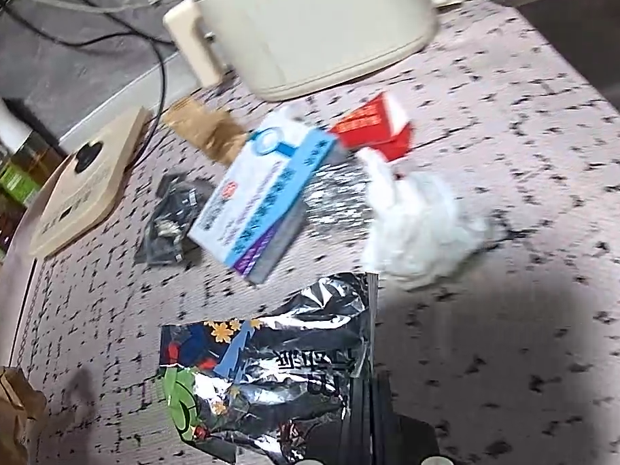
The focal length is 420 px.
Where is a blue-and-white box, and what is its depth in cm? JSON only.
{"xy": [263, 198], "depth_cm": 25.4}
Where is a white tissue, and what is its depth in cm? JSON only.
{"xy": [423, 232], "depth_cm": 19.9}
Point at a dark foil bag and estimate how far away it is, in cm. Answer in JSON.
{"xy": [175, 222], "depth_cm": 28.3}
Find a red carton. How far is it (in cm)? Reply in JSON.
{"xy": [375, 130], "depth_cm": 27.7}
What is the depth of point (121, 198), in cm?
41.6
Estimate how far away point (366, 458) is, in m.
0.084
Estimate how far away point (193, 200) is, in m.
0.287
